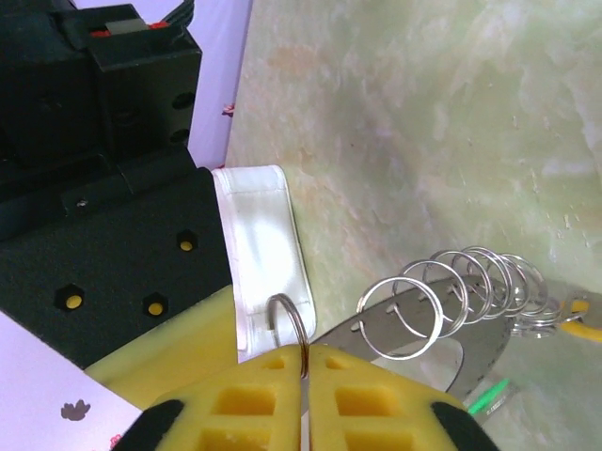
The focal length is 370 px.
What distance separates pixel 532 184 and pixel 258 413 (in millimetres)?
200

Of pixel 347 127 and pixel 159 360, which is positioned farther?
pixel 347 127

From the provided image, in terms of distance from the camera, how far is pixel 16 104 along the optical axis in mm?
74

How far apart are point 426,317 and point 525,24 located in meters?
0.17

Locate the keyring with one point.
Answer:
(414, 315)

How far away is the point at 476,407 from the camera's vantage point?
25.2cm

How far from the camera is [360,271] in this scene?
1.221ft

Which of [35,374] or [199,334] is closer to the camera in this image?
[199,334]

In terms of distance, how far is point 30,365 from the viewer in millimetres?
628

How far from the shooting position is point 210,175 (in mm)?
103

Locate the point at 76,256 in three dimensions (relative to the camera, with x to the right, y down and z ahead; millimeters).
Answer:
(-50, 7, 82)

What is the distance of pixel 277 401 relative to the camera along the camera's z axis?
0.214 ft

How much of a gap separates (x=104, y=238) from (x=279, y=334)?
1.290ft

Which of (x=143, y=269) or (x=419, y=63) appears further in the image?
(x=419, y=63)

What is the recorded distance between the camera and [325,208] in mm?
422

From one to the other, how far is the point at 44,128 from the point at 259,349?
1.338 feet

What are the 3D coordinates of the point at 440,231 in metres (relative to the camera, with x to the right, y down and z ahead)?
(0.102, 0.005, 0.270)

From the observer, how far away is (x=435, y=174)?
0.27 metres
